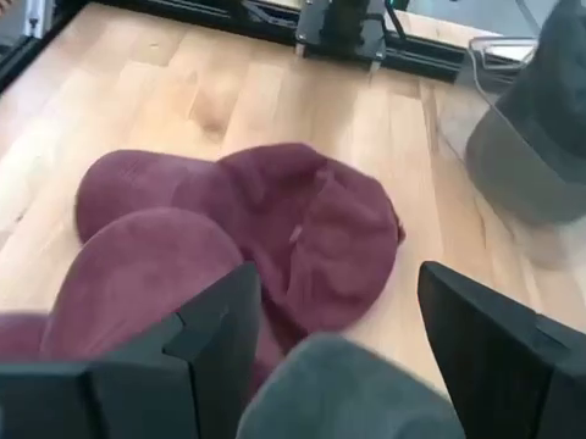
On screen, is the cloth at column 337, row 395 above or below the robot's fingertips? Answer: below
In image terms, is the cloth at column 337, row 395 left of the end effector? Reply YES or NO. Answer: NO
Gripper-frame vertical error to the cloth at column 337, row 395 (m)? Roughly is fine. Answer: 0.13 down
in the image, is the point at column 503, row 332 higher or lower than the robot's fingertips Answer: lower
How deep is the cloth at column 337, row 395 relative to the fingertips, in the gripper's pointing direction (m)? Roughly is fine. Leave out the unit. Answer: 0.09
